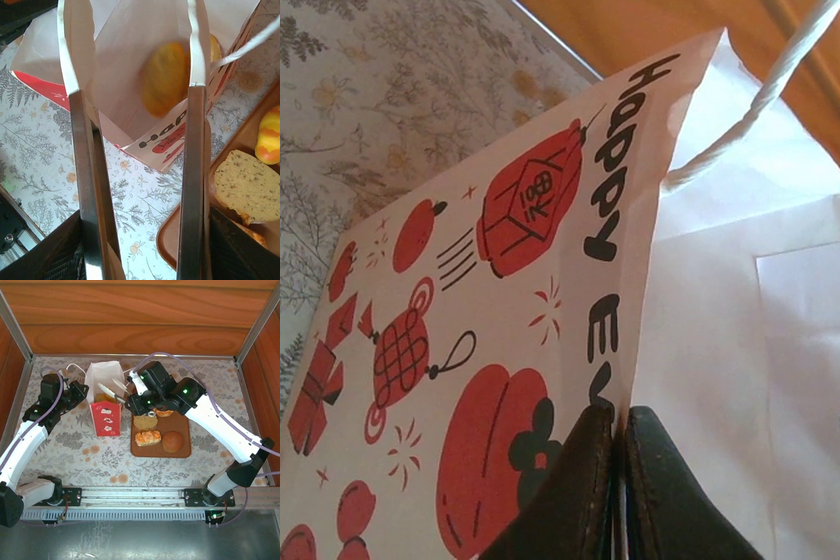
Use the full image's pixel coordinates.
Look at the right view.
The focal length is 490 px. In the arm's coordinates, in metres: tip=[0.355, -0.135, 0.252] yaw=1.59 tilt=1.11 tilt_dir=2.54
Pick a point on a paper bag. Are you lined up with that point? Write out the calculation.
Paper bag: pixel (495, 286)
Spot straight below the gripper: (348, 434)
Offset right in the image ≈ 0.007 m
Offset up in the image ≈ 0.042 m
Image right, in the arm's axes = (cos(yaw), sin(yaw)) = (cos(1.59), sin(1.59)) = (-0.019, 1.000)
Image up, in the arm's axes = (-sin(yaw), cos(yaw)) = (-1.000, -0.019)
Move = offset right · image right + offset up · image up = 0.007 · (-0.019, 1.000) + 0.042 · (-1.000, -0.019) = (-0.042, 0.006) m
Goal = tip + move = (0.355, -0.135) + (-0.042, 0.006) = (0.313, -0.129) m
Length of the move = √((-0.042)² + 0.006²) = 0.042 m
Lined up (within 0.02 m)? 0.042 ≥ 0.02, so no
